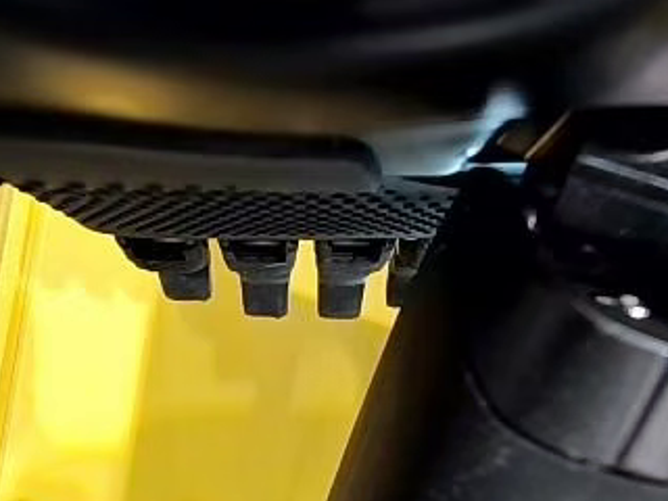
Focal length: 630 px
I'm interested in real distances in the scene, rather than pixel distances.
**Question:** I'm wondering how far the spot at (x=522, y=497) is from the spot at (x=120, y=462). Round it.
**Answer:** Approx. 16 inches

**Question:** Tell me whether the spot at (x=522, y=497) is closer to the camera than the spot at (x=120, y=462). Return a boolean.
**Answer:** True

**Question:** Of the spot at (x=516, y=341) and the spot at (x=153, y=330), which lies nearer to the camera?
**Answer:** The spot at (x=516, y=341)

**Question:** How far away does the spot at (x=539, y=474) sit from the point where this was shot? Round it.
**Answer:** Approx. 3 inches

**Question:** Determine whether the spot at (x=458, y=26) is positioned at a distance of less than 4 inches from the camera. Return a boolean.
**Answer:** True

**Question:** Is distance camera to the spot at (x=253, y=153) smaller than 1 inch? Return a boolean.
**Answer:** False

